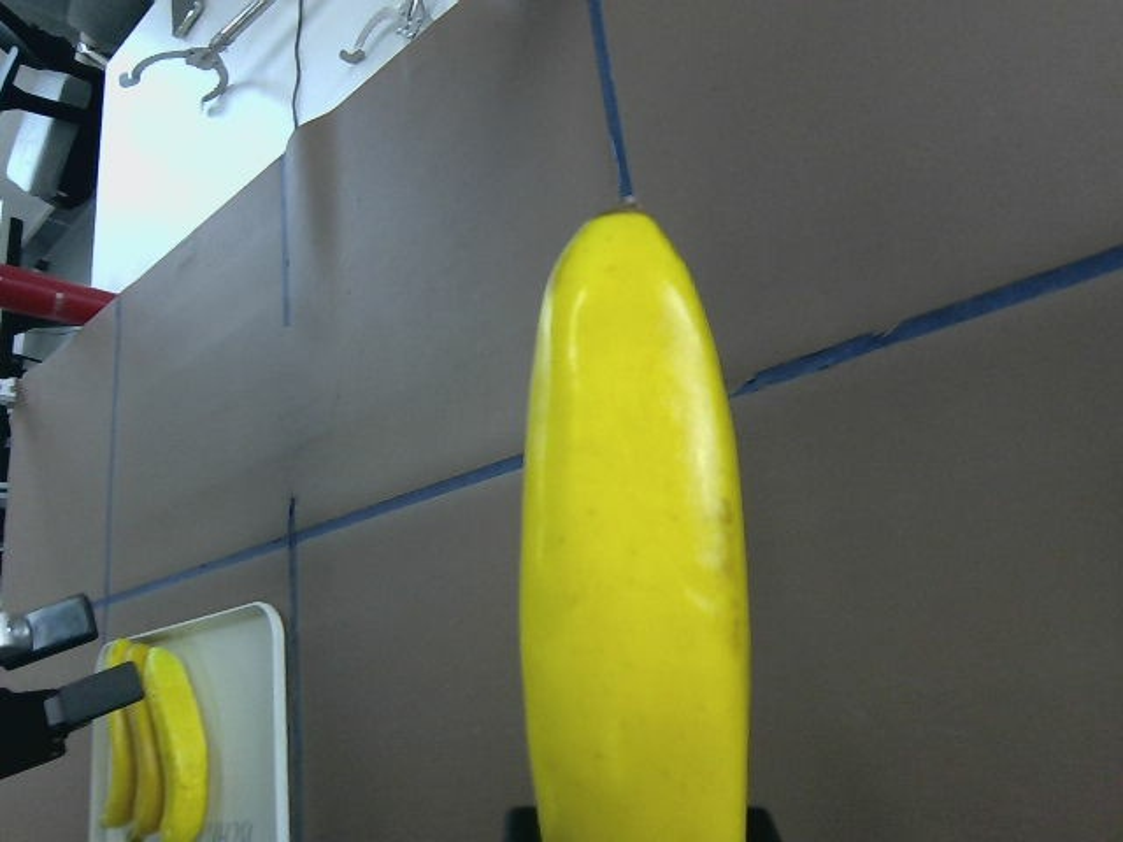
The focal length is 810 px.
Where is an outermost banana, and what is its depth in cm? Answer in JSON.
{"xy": [634, 597], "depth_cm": 12.3}
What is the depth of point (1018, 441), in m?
0.354
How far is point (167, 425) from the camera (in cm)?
92.0
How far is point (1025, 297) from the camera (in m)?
0.361
